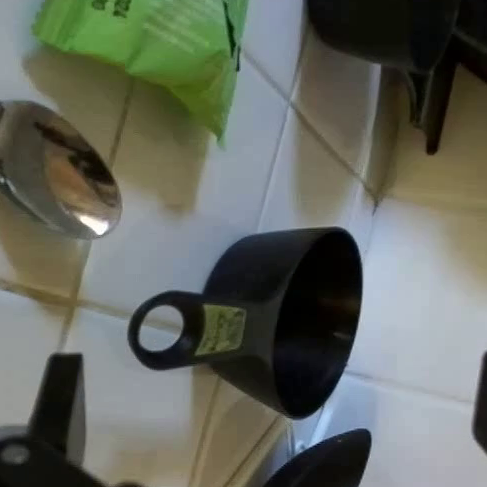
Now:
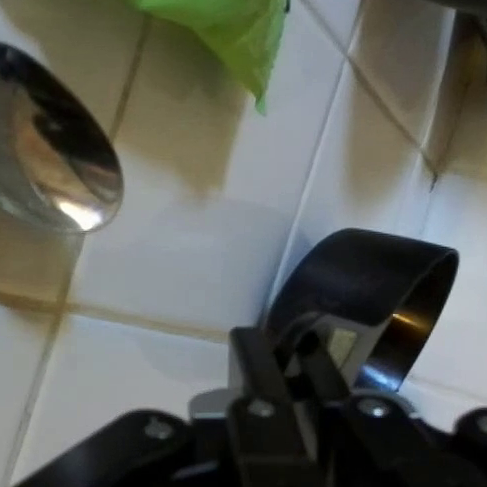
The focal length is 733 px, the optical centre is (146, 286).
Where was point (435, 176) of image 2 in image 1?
[376, 201]
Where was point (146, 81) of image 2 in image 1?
[132, 127]
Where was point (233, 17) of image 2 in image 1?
[196, 77]
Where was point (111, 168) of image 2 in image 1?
[114, 191]
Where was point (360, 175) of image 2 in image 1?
[308, 199]
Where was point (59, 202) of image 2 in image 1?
[78, 215]
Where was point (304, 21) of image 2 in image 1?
[253, 77]
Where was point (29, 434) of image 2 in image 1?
hidden
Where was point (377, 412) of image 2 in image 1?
on the gripper
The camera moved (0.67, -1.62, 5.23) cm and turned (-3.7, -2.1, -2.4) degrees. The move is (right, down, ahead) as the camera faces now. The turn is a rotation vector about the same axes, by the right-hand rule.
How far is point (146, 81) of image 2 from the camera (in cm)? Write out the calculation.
In image 1: (132, 127)
Lens distortion: small
Corrected for the turn = (132, 127) rotated by (3.7, 2.1, 2.4) degrees = (167, 77)
Shift in x = 167 - 146 = 21 px
Pixels from centre = 167 - 146 = 21 px
Depth = (focal length × move right - pixels from centre × move ahead) / shift = (733 × 0.67 - 21 × 5.23) / 21 = (491.11 - 109.83) / 21 = 381.28 / 21 = 18.2 cm
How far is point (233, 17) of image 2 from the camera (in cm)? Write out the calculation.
In image 1: (196, 77)
Lens distortion: small
Corrected for the turn = (196, 77) rotated by (3.7, 2.1, 2.4) degrees = (234, 27)
Shift in y = 27 - 17 = 10 px
Pixels from centre = 27 - 286 = -259 px
Depth = (focal length × move down - pixels from centre × move ahead) / shift = (733 × (-1.62) - (-259) × 5.23) / 10 = (-1187.46 - (-1354.57)) / 10 = 167.11 / 10 = 16.7 cm
